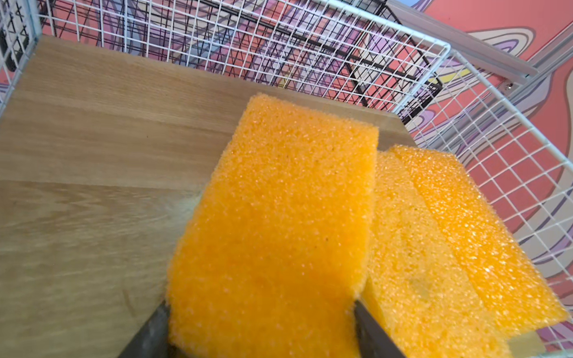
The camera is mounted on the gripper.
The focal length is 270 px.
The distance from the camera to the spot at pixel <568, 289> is 0.537 meters.
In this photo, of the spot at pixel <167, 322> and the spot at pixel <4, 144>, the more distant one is the spot at pixel <4, 144>.
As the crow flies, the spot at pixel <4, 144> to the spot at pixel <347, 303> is 0.146 meters.
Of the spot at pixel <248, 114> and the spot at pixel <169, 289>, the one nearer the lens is the spot at pixel <169, 289>.
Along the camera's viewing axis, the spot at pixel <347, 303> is 0.091 meters out.
